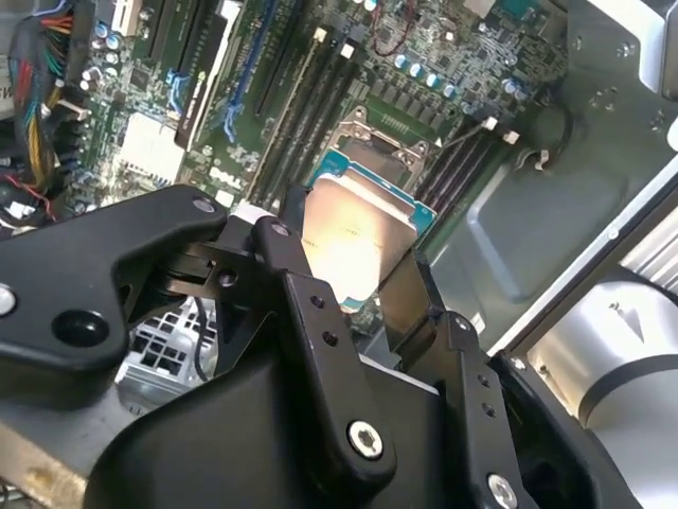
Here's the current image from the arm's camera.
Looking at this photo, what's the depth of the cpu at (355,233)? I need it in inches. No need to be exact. That's 6 in.
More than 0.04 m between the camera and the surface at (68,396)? yep
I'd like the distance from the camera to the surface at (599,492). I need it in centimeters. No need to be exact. Estimated at 8 cm.
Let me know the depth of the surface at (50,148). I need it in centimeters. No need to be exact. Estimated at 28 cm.
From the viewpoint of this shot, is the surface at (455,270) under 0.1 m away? nope
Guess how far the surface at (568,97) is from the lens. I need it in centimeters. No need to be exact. The surface at (568,97) sits about 29 cm away.
